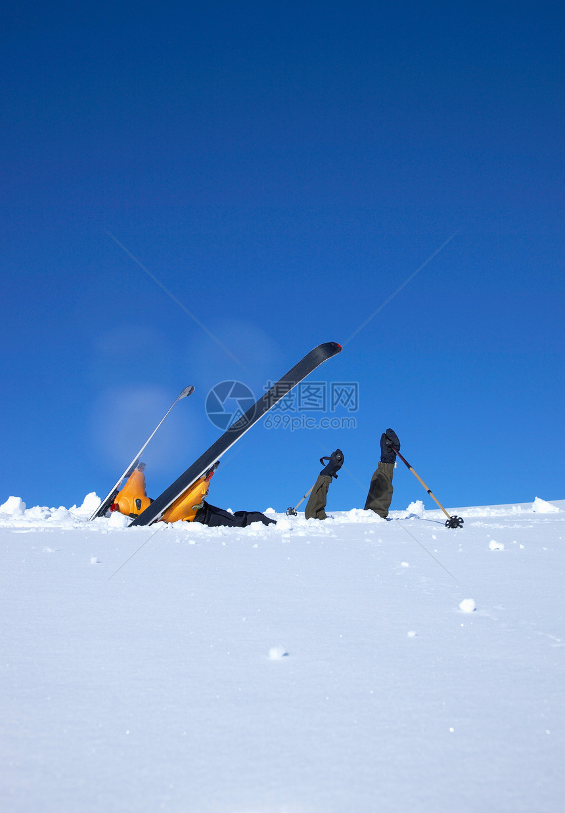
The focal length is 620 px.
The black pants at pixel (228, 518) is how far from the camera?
Seen from the camera, the black pants at pixel (228, 518) lies at a depth of 363 cm.
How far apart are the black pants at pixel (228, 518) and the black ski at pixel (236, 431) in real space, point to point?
The 3D distance between the black pants at pixel (228, 518) and the black ski at pixel (236, 431) comes to 54 cm.
